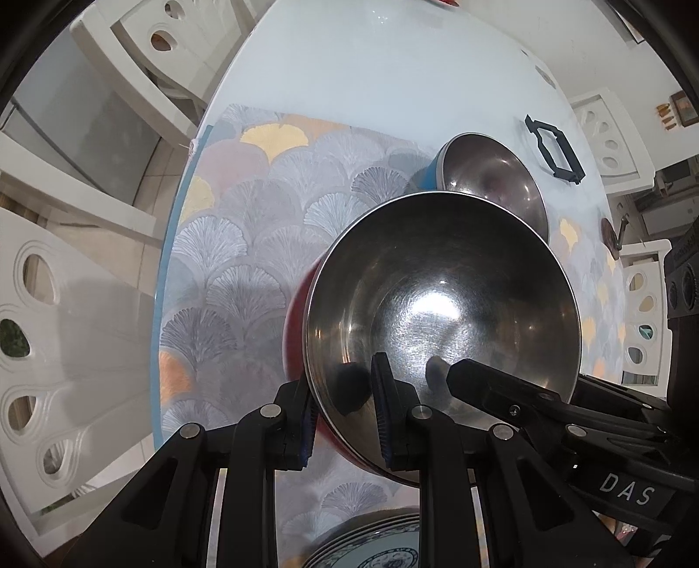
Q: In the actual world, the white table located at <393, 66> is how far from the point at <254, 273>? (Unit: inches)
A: roughly 11.7 inches
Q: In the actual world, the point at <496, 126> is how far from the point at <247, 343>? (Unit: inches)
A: roughly 14.9 inches
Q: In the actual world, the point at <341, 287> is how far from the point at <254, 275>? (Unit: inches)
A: roughly 3.0 inches
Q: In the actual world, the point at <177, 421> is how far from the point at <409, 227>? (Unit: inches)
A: roughly 7.6 inches
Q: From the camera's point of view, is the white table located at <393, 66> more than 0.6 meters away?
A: No.
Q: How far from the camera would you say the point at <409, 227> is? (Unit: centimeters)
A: 12.1 centimeters from the camera.
